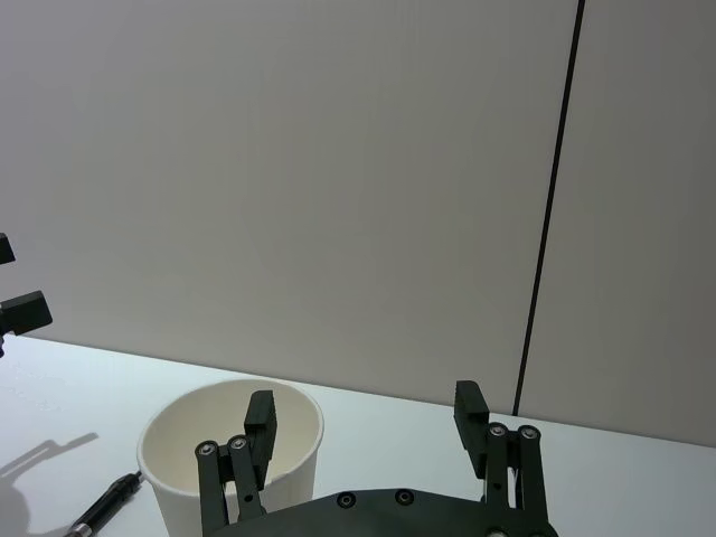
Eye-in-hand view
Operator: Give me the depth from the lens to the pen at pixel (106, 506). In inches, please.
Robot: 11.7 in.
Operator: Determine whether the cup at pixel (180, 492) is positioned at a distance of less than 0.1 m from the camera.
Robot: Nope.
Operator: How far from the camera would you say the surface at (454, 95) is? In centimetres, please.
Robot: 32.3 cm.
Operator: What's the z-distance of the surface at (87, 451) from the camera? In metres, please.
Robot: 0.357 m.
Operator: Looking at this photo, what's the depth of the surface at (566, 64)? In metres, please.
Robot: 0.296 m.
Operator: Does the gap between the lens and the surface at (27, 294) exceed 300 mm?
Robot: Nope.
